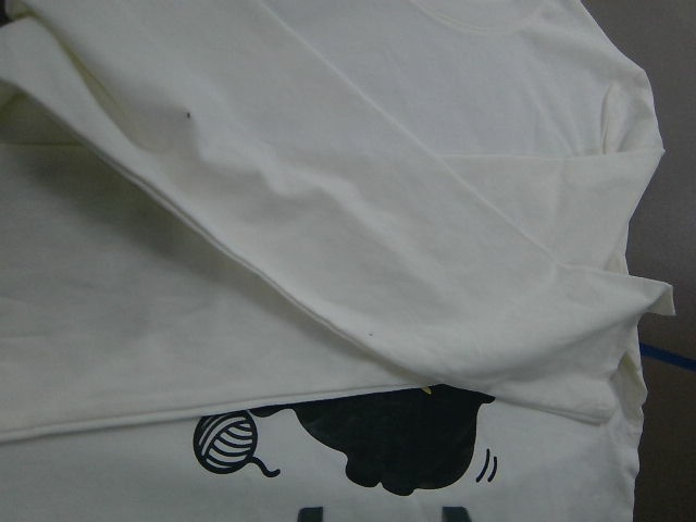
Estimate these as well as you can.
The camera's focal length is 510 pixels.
Question: the point at 464,432 further from lens than the point at 109,171
Answer: yes

Question: closer to camera: the point at 177,460 or the point at 376,143?
Answer: the point at 177,460

Question: Which is closer to the camera if you compare the point at 636,247 and the point at 549,206?
Answer: the point at 549,206

Question: Estimate the real-world distance between the point at 177,460 and the point at 109,171. Use mm.
Answer: about 136 mm

Question: How far from the camera would you say the point at 317,489 is? Use mm.
Answer: about 264 mm

